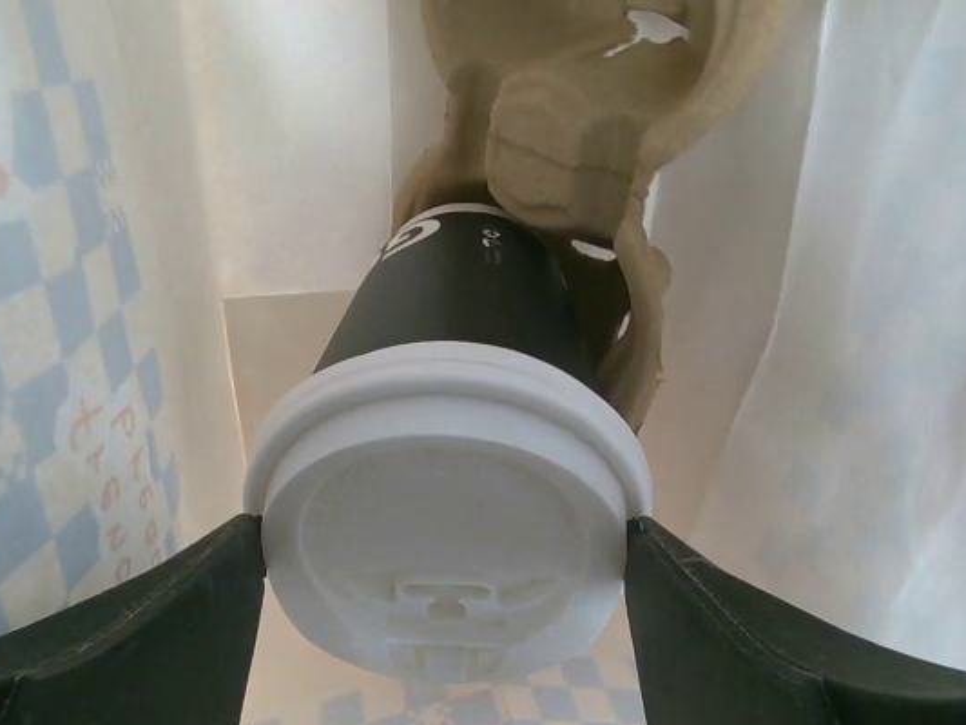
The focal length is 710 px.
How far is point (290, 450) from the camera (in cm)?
13.6
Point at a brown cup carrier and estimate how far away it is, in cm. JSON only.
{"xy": [568, 113], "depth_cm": 19.1}
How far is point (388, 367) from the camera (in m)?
0.130
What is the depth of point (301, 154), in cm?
23.1
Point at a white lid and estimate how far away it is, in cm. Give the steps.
Pixel: (446, 490)
Edge pixels: (255, 448), (622, 570)
Size in pixels = sqrt((622 - 255)**2 + (570 - 448)**2) = 387 px
Physical size ~ 7.7 cm
Depth = focal length * physical size / size in pixels = 710 * 7.7 / 387 = 14.1 cm
